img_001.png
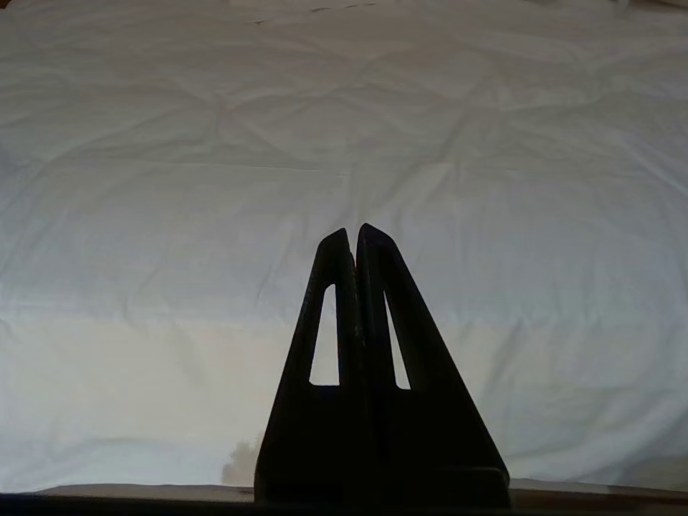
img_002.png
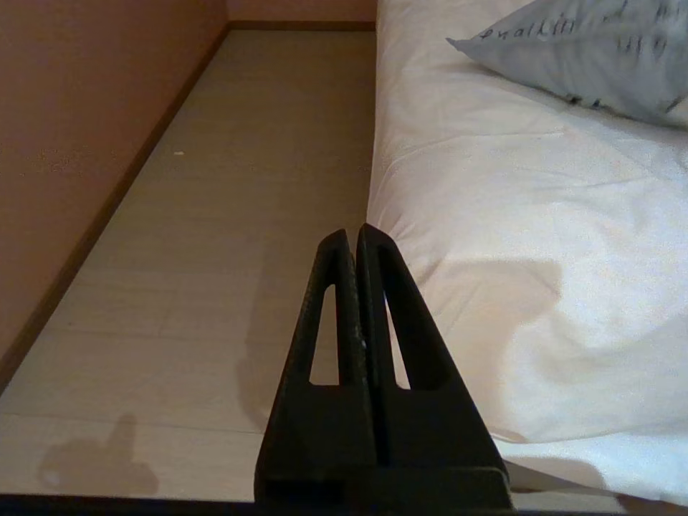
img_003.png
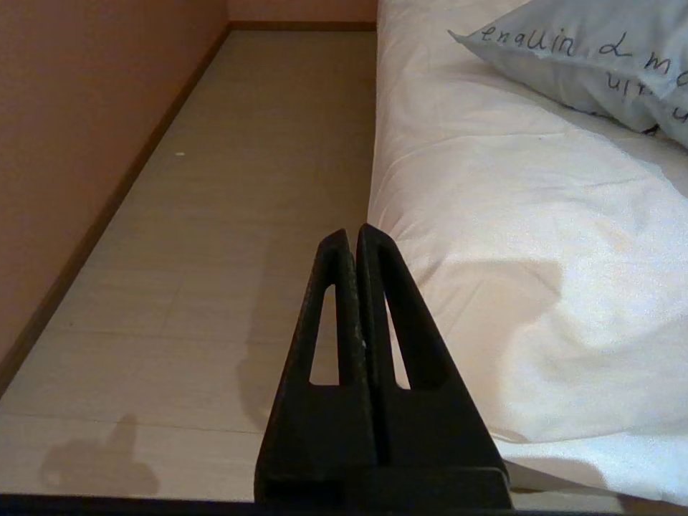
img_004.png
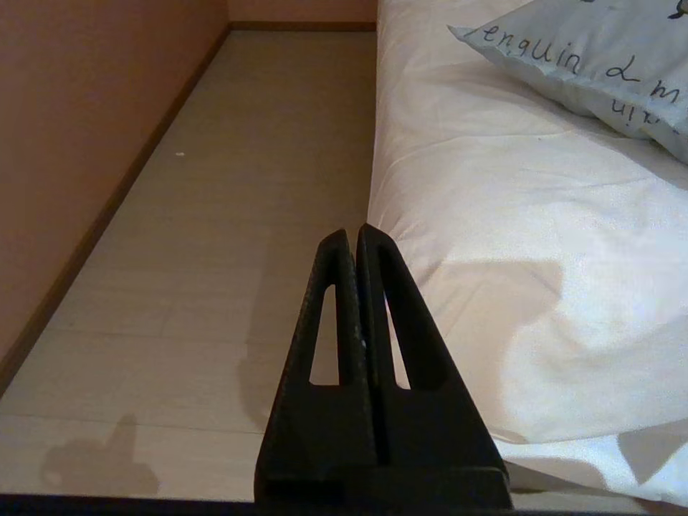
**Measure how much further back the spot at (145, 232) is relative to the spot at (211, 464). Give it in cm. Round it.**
39 cm.

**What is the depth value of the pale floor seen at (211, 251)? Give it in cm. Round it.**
114 cm.

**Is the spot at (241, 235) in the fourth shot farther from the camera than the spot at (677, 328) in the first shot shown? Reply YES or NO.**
YES.

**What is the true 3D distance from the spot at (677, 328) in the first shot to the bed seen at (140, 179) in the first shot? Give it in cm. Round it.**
45 cm.

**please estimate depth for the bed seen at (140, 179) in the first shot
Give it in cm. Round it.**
41 cm.

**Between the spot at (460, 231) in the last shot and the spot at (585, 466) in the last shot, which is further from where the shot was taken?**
The spot at (585, 466) in the last shot.

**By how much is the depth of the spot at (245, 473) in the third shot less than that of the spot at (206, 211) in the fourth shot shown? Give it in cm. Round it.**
45 cm.

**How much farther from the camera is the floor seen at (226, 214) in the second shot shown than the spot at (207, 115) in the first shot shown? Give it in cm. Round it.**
73 cm.

